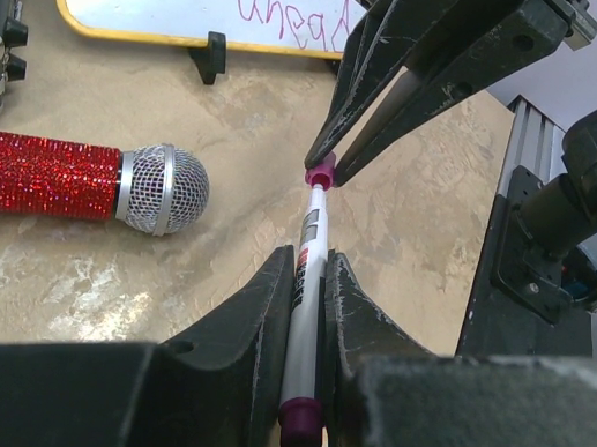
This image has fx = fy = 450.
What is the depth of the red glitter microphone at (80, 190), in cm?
23.1
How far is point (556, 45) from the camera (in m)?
0.162
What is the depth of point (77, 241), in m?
0.238
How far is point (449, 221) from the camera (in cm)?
41.4
